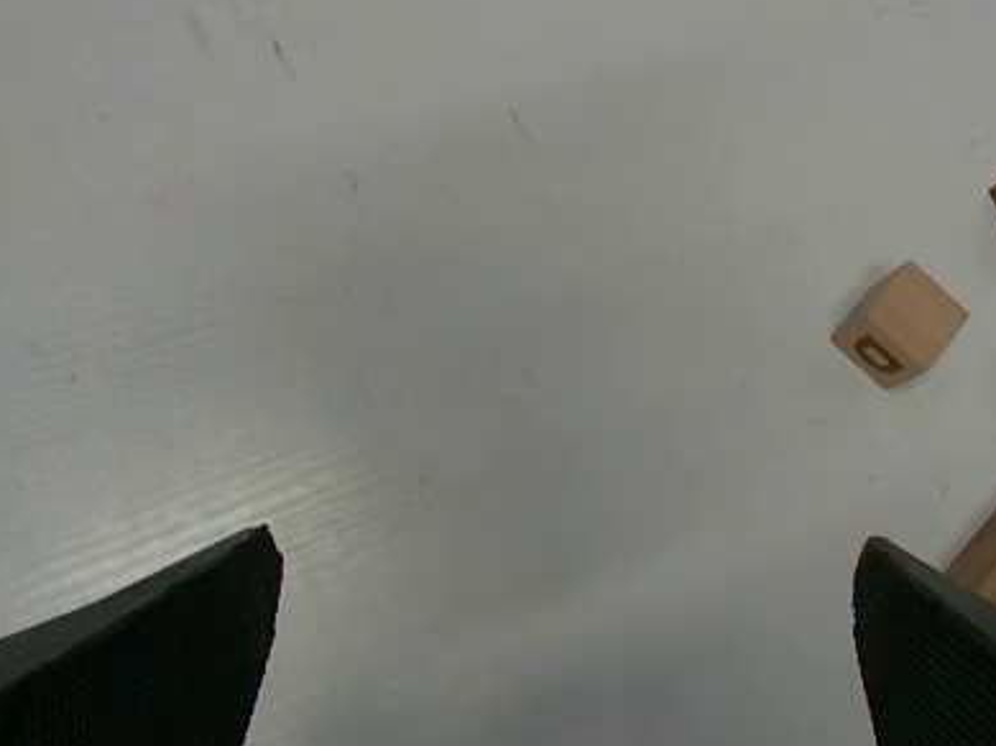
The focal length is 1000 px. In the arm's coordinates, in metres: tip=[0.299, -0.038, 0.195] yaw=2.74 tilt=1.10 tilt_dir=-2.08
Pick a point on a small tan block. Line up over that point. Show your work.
Small tan block: pixel (905, 320)
Going straight down, the gripper lands at: (465, 606)
Error right in the image ≈ 0.148 m
Error up in the image ≈ 0.101 m
Image right, in the arm's axes = (cos(yaw), sin(yaw)) = (cos(2.74), sin(2.74)) = (-0.920, 0.391)
Image up, in the arm's axes = (-sin(yaw), cos(yaw)) = (-0.391, -0.920)
Move = error right × image right + error up × image up = 0.148 × (-0.920, 0.391) + 0.101 × (-0.391, -0.920) = (-0.176, -0.035) m
New position = tip + move = (0.299, -0.038) + (-0.176, -0.035) = (0.123, -0.073) m
Distance to move = √((-0.176)² + (-0.035)²) = 0.179 m
Lined up before moving (within 0.02 m)? 0.179 ≥ 0.02, so no
